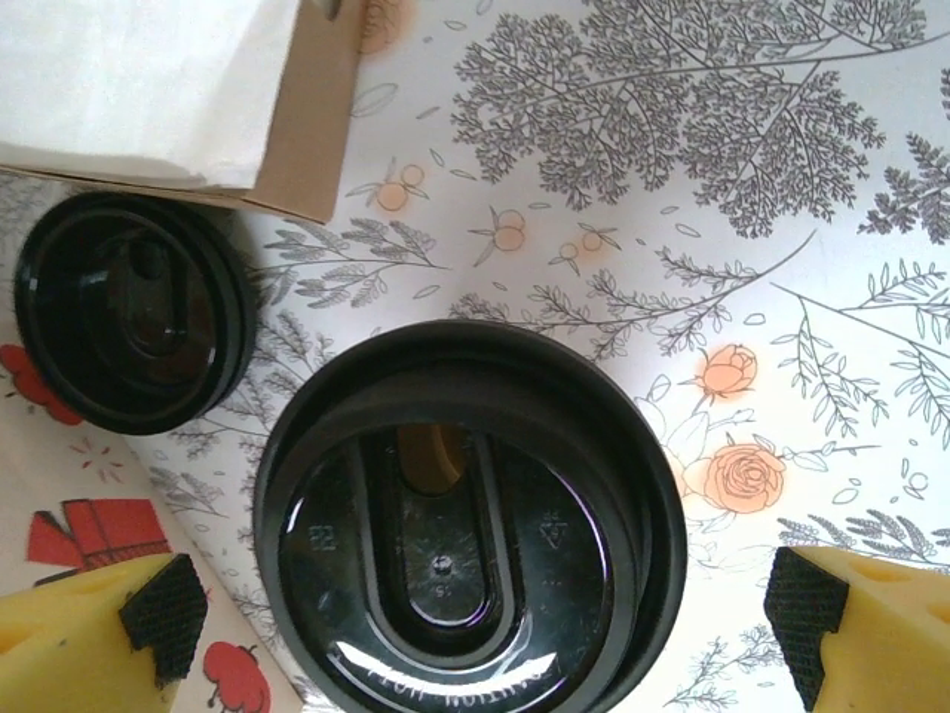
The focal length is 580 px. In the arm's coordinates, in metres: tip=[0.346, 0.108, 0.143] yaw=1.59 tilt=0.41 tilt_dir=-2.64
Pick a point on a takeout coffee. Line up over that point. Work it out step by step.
Takeout coffee: at (463, 513)
Going straight down, the gripper lands at: (503, 536)
Error right in the image ≈ -0.008 m
Error up in the image ≈ 0.004 m
Image right, in the arm's axes = (cos(yaw), sin(yaw)) = (cos(1.59), sin(1.59)) = (-0.019, 1.000)
Image up, in the arm's axes = (-sin(yaw), cos(yaw)) = (-1.000, -0.019)
Move = error right × image right + error up × image up = -0.008 × (-0.019, 1.000) + 0.004 × (-1.000, -0.019) = (-0.004, -0.008) m
Goal = tip + move = (0.346, 0.108) + (-0.004, -0.008) = (0.342, 0.100) m
Distance to move = √((-0.004)² + (-0.008)²) = 0.009 m
Lined up to begin with (within 0.02 m)? 0.009 < 0.02, so yes
